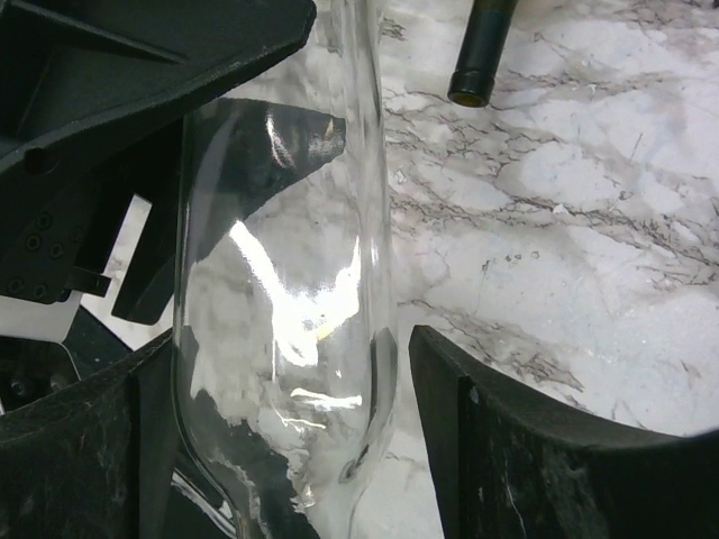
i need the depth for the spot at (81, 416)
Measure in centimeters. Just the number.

7.7

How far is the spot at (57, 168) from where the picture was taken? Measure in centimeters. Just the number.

12.2

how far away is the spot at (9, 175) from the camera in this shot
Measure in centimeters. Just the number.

11.5

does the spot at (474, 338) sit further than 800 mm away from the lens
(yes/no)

no

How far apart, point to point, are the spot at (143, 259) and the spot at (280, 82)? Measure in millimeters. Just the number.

95

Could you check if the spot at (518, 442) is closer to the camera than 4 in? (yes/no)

yes

